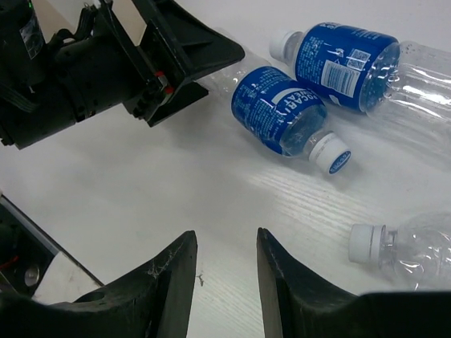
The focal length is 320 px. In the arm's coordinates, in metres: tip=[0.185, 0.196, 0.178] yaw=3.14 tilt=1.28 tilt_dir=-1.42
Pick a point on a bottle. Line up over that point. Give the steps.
Bottle: at (441, 250)
Spot straight below the gripper: (310, 272)
Error right in the image ≈ 0.098 m
Error up in the image ≈ 0.005 m
Image right, in the arm's axes = (cos(yaw), sin(yaw)) = (cos(3.14), sin(3.14)) = (-1.000, 0.002)
Image up, in the arm's axes = (-sin(yaw), cos(yaw)) = (-0.002, -1.000)
Move = error right × image right + error up × image up = 0.098 × (-1.000, 0.002) + 0.005 × (-0.002, -1.000) = (-0.098, -0.005) m
Goal = tip + move = (0.185, 0.196) + (-0.098, -0.005) = (0.087, 0.191) m
Distance to move = √((-0.098)² + (-0.005)²) = 0.098 m
Already lined up (within 0.02 m)? 0.098 ≥ 0.02, so no
